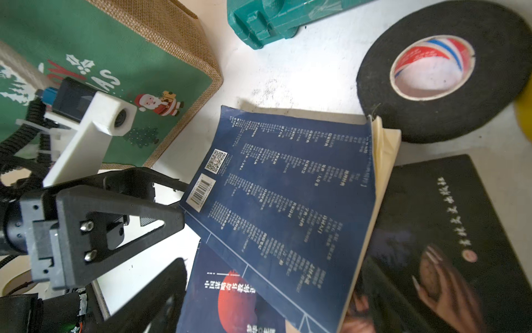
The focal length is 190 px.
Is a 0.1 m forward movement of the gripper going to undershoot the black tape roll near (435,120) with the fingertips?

nope

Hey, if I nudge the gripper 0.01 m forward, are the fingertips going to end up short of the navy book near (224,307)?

yep

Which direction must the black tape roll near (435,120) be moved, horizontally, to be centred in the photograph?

left

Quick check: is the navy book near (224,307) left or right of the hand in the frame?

left

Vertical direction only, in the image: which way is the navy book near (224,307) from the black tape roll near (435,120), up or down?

down

